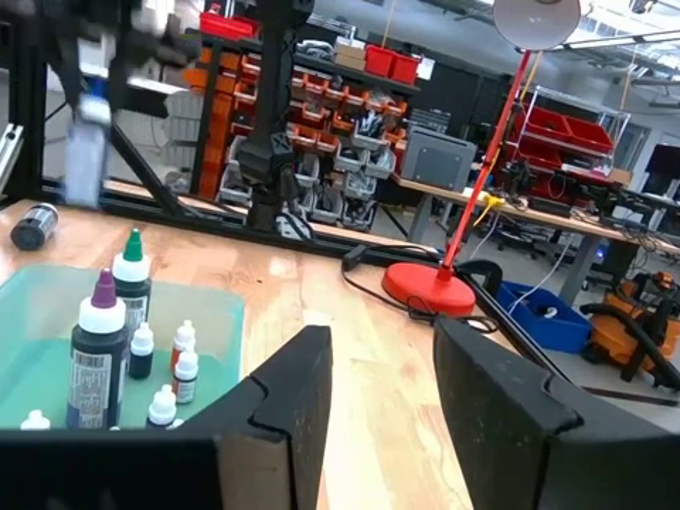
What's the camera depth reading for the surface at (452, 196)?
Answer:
2.27 m, roughly.
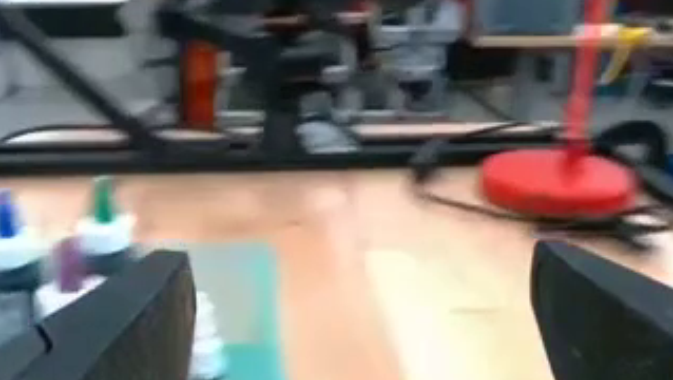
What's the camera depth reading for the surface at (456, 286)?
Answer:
0.51 m, roughly.
